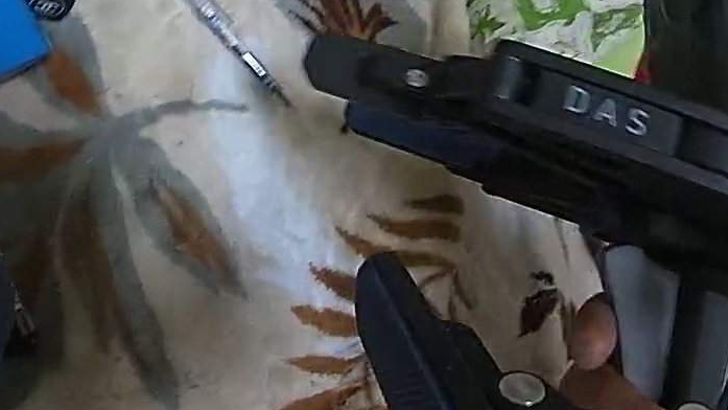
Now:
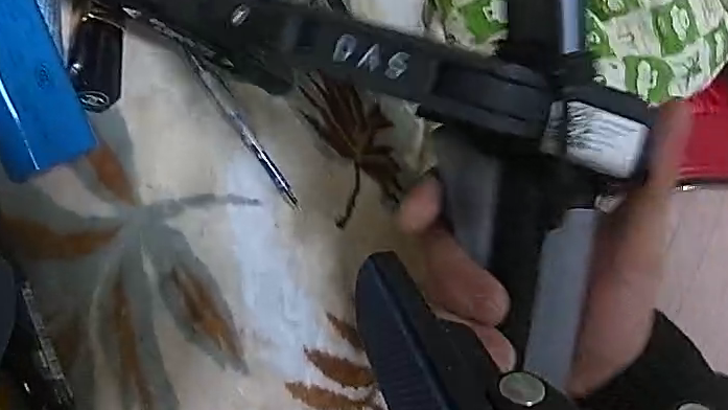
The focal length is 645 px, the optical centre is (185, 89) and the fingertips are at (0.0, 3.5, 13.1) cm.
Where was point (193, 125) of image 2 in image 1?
[165, 29]
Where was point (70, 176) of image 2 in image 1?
[25, 89]
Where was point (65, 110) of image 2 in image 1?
[12, 18]
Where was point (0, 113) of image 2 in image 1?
out of view
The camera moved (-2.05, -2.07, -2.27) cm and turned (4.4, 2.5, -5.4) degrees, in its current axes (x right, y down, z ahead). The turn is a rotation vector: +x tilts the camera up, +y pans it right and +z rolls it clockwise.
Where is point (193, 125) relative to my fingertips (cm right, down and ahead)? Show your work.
In image 1: (165, 29)
Lens distortion: small
Corrected for the turn = (165, 29) rotated by (-4.4, -2.5, 5.4) degrees = (140, 76)
Parallax in x = 140 - 193 = -53 px
Pixels from centre = 140 - 185 = -45 px
Depth = (focal length · move right - pixels from centre · move ahead) / parallax = (645 · (-2.05) - (-45) · (-2.27)) / (-53) = (-1322.25 - 102.15) / (-53) = -1424.4 / (-53) = 26.9 cm
Right of the camera = (x - centre x) · depth / focal length = (193 - 185) · 26.9 / 645 = 0.3 cm
Down from the camera = (y - centre y) · depth / focal length = (125 - 89) · 26.9 / 645 = 1.5 cm
From the fingertips = (right, down, depth) - fingertips = (0.3, 1.5, 26.9) - (0.0, 3.5, 13.1) = (0.3, -2.0, 13.8) cm
Is that point where the fingertips would close? no
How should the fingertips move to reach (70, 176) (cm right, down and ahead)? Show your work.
In image 1: (25, 89)
Lens distortion: small
Corrected for the turn = (25, 89) rotated by (-4.4, -2.5, 5.4) degrees = (-7, 122)
Parallax in x = -7 - 70 = -77 px
Pixels from centre = -7 - 185 = -192 px
Depth = (focal length · move right - pixels from centre · move ahead) / parallax = (645 · (-2.05) - (-192) · (-2.27)) / (-77) = (-1322.25 - 435.84) / (-77) = -1758.09 / (-77) = 22.8 cm
Right of the camera = (x - centre x) · depth / focal length = (70 - 185) · 22.8 / 645 = -4.1 cm
Down from the camera = (y - centre y) · depth / focal length = (176 - 89) · 22.8 / 645 = 3.1 cm
From the fingertips = (right, down, depth) - fingertips = (-4.1, 3.1, 22.8) - (0.0, 3.5, 13.1) = (-4.1, -0.4, 9.7) cm
Is that point where the fingertips would close? no
